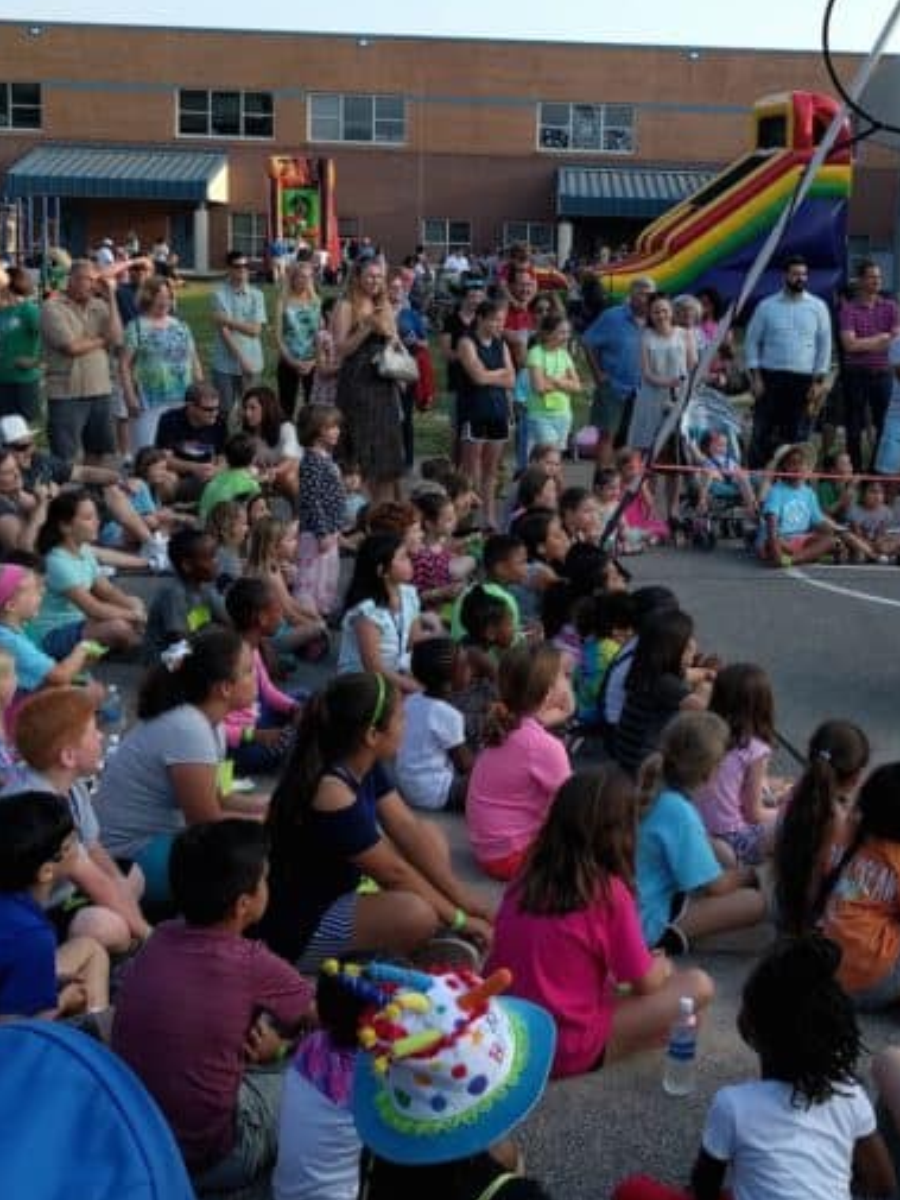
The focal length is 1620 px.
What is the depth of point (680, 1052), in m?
4.260
